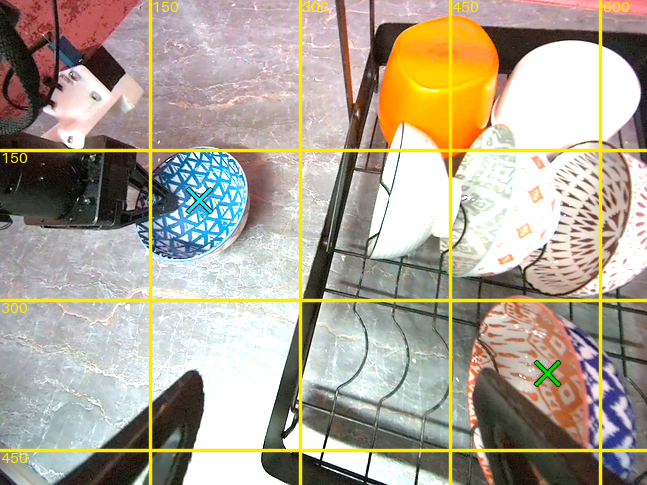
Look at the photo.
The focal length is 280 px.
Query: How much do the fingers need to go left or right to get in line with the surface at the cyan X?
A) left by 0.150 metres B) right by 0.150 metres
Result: A)
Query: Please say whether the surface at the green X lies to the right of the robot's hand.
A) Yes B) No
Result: A)
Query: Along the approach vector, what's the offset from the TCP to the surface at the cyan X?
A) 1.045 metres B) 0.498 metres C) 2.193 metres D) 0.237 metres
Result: D)
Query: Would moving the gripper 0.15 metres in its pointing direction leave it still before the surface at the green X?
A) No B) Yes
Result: A)
